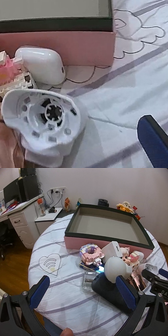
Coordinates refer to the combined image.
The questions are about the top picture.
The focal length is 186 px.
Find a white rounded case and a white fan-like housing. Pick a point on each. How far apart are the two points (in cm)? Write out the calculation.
White rounded case: at (41, 65), depth ≈ 15.2 cm
White fan-like housing: at (46, 122), depth ≈ 13.3 cm
Gap in the image plane ≈ 4.3 cm
Depth gap = 15.2 - 13.3 = 1.9 cm
Distance = sqrt(gap in the image plane^2 + depth gap^2) = sqrt(4.3^2 + 1.9^2) = 4.7 cm
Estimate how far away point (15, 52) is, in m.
0.176
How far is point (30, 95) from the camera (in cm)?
13.0
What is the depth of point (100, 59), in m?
0.171
